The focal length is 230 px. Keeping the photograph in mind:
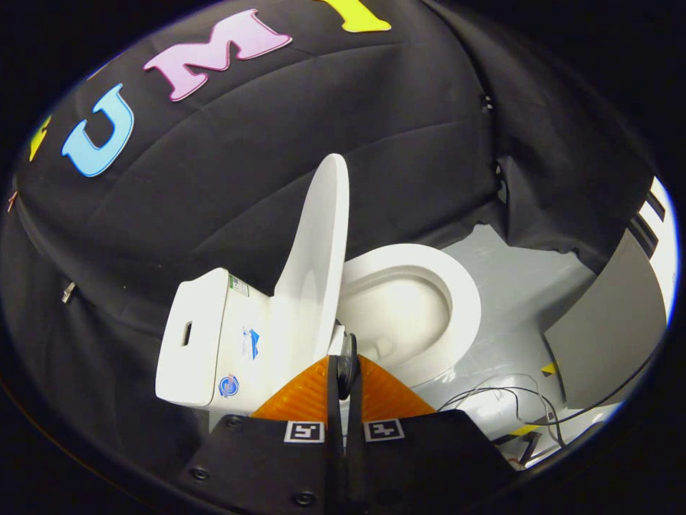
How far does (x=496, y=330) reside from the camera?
672 millimetres

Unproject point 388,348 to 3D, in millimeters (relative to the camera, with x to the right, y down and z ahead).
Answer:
(133, 302, 623)

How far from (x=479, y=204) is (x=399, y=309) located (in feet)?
2.543

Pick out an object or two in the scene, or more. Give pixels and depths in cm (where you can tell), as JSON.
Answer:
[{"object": "pale floor", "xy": [520, 286], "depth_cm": 75.4}, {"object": "toilet lid", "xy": [314, 265]}, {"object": "open bowl", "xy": [410, 307], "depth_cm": 60.3}, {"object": "tank", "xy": [202, 343], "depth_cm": 38.4}]

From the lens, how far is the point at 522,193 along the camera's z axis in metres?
0.743

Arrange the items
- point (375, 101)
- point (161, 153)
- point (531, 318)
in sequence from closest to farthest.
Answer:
point (161, 153), point (375, 101), point (531, 318)

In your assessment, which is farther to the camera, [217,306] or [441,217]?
[441,217]

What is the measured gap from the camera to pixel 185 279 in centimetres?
74.6

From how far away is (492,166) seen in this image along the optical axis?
817mm

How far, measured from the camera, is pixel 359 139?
0.624 meters

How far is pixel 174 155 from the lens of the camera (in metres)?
0.470

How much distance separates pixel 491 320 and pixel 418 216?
0.543 metres

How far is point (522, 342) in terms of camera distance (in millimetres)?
588

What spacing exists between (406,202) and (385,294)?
0.416 meters

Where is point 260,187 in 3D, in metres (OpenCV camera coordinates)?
(-0.243, -0.239, 0.638)

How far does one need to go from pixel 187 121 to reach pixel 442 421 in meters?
0.762

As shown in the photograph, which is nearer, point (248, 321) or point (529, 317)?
point (248, 321)

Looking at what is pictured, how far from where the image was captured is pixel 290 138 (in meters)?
0.566
